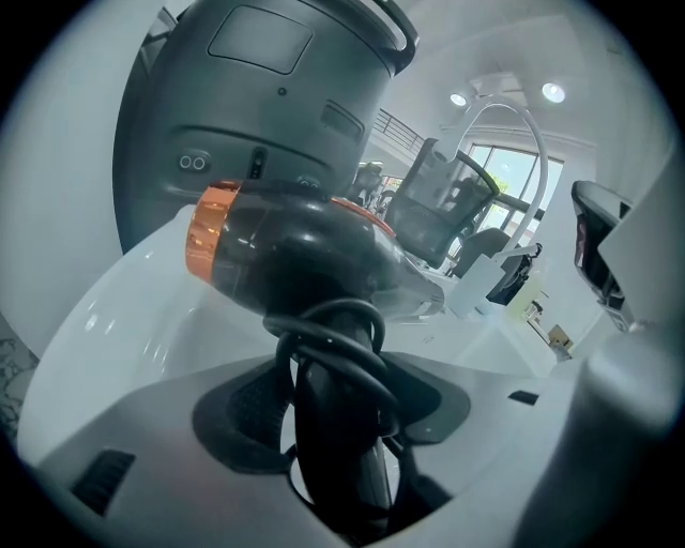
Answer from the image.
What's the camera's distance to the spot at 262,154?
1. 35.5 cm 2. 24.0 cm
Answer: 2. 24.0 cm
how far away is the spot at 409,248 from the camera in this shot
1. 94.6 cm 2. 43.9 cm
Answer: 1. 94.6 cm
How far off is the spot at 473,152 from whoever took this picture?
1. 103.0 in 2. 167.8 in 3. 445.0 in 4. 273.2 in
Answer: 2. 167.8 in
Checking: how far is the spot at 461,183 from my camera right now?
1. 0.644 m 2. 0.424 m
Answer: 1. 0.644 m
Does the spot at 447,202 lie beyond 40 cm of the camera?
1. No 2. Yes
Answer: 2. Yes
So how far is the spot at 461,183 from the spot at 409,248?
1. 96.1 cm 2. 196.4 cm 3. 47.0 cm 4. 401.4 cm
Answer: 3. 47.0 cm
